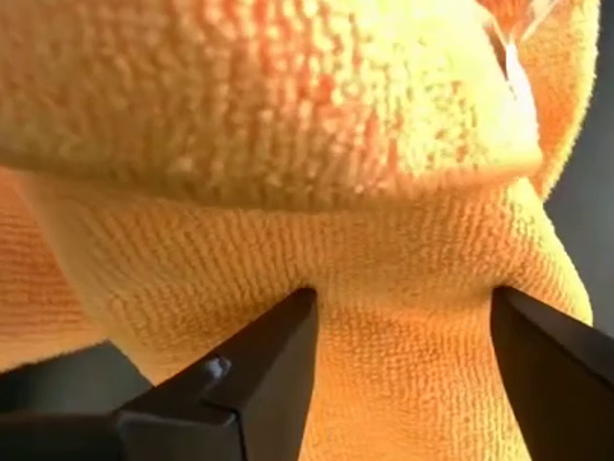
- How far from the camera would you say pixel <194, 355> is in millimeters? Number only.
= 111
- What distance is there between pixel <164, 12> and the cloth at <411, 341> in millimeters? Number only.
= 80
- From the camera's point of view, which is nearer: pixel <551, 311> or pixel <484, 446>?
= pixel <551, 311>
